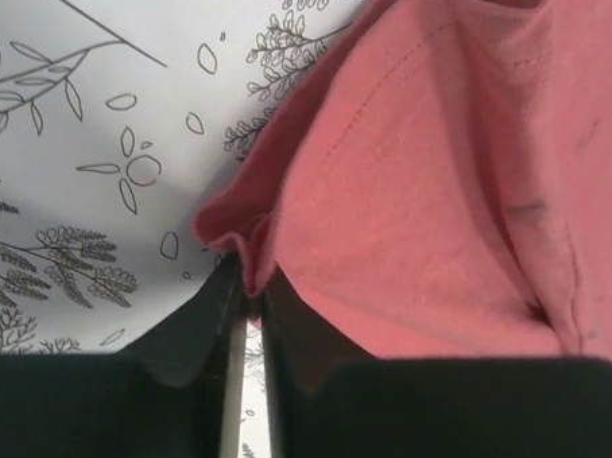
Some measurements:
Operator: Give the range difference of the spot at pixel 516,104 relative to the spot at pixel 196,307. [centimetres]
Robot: roughly 4.1 cm
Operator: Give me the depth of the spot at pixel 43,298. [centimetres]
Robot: roughly 12.4 cm
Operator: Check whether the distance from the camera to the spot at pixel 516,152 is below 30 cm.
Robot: yes
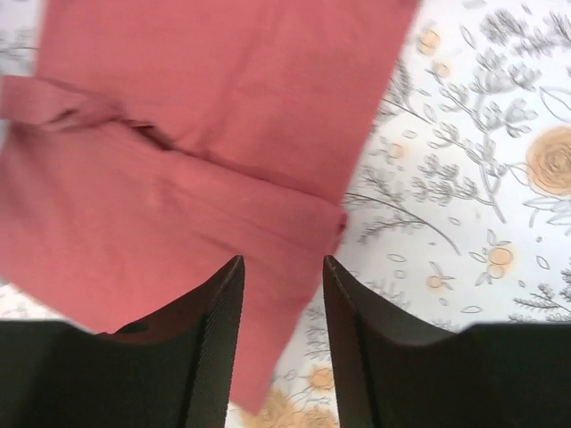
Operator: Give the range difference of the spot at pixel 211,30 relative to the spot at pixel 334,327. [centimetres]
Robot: roughly 12.3 cm
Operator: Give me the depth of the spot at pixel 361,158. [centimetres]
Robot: roughly 22.8 cm
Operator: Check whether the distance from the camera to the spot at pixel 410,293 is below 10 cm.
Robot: no
